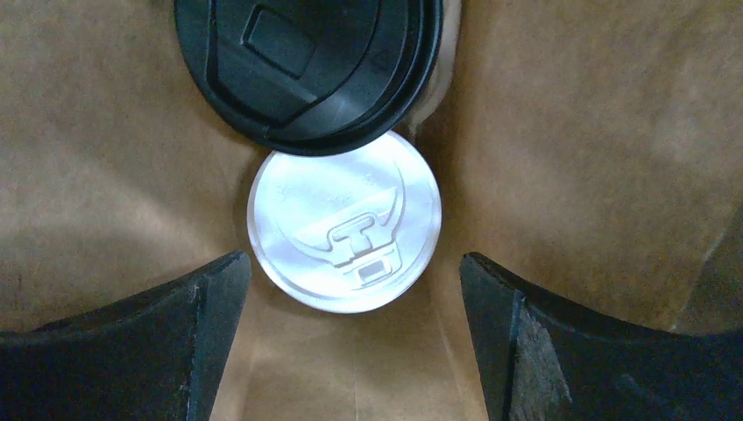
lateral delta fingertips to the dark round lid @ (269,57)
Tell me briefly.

Roughly 33mm to the left.

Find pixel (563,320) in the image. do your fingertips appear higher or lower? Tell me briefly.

The fingertips are higher in the image.

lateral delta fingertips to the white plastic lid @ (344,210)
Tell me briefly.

Roughly 5mm to the left.

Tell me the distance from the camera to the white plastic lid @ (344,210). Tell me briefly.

Looks like 187mm.

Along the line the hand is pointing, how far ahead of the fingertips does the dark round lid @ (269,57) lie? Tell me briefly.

It's 66mm.

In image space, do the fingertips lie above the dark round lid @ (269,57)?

No.

